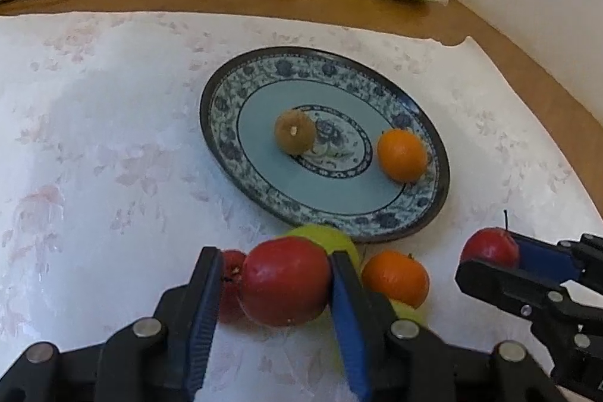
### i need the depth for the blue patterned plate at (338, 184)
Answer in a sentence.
The camera is 22.6 cm from the blue patterned plate at (338, 184).

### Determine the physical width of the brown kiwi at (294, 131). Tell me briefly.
Best guess: 2.5 cm.

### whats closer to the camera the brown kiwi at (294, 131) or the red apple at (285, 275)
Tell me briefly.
the red apple

